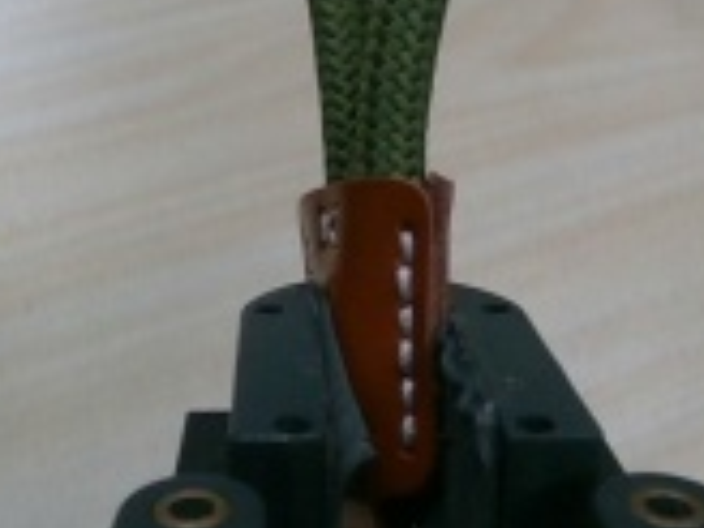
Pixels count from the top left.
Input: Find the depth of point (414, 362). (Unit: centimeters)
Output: roughly 9.3 centimeters
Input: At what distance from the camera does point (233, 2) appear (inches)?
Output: roughly 9.9 inches
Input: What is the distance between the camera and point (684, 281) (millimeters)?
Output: roughly 212 millimeters
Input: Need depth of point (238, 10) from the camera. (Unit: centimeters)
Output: roughly 24.8 centimeters
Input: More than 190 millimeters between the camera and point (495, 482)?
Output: no
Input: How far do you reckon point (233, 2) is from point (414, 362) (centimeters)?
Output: roughly 18.1 centimeters
